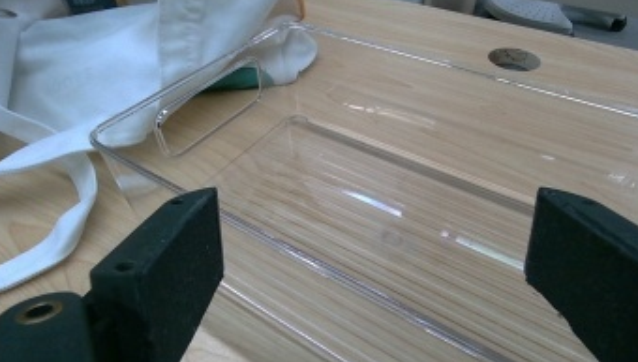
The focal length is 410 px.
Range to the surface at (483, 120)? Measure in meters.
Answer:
0.319
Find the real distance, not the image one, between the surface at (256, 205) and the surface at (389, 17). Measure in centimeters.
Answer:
32.6
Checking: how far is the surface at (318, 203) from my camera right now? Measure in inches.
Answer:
10.3
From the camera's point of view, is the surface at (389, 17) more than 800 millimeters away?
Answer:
no
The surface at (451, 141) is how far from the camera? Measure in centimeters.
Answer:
30.2
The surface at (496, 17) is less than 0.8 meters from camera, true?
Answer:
no
